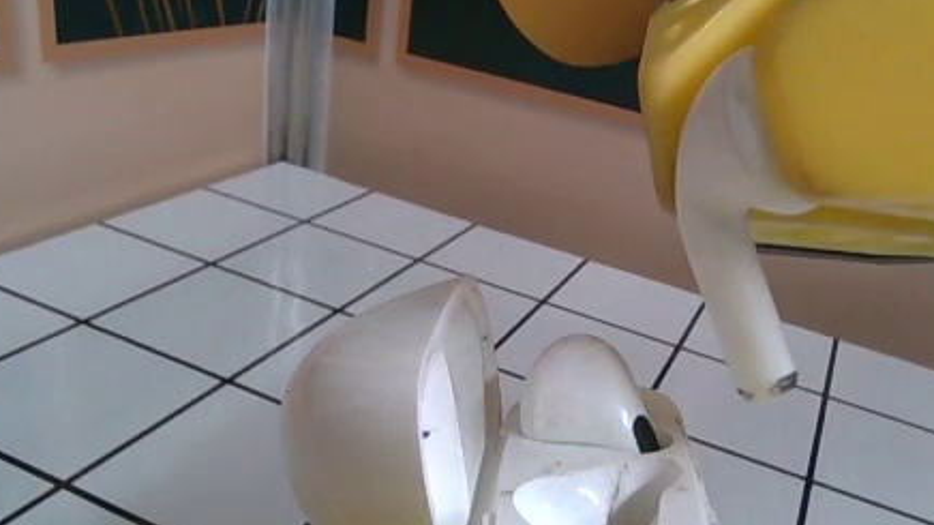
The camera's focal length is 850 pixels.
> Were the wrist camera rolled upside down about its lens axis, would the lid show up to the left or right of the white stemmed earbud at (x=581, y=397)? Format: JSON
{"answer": "right"}
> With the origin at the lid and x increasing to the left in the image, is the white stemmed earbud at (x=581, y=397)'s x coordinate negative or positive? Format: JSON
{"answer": "negative"}
